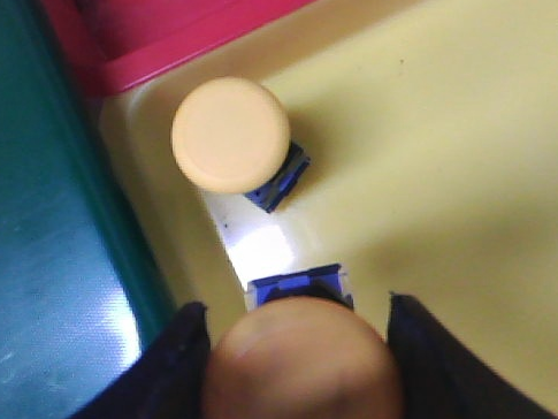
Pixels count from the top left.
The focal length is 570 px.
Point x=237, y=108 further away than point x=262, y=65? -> no
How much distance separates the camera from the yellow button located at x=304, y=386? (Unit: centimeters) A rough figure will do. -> about 9 cm
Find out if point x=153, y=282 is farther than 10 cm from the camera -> yes
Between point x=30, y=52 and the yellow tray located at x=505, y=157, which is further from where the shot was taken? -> the yellow tray located at x=505, y=157
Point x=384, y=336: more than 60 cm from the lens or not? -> no
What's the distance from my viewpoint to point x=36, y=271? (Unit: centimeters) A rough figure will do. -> about 19 cm
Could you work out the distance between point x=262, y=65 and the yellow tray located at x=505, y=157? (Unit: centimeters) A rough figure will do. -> about 12 cm
